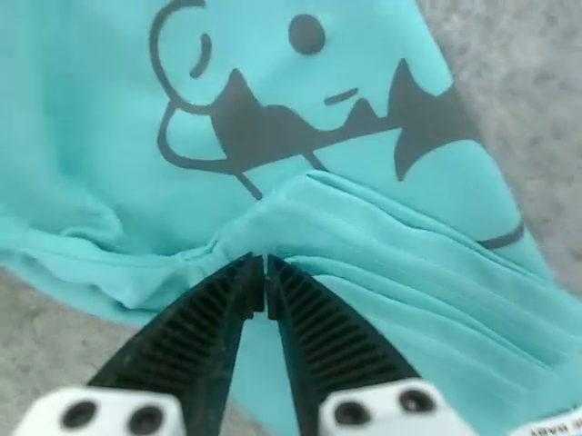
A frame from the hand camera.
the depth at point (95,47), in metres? 0.123 m
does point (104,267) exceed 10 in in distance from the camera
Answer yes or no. No
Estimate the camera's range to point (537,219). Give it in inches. 5.5 in
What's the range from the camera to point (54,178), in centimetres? 13.5 cm
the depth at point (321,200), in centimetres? 13.2 cm
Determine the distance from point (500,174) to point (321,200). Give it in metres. 0.058 m
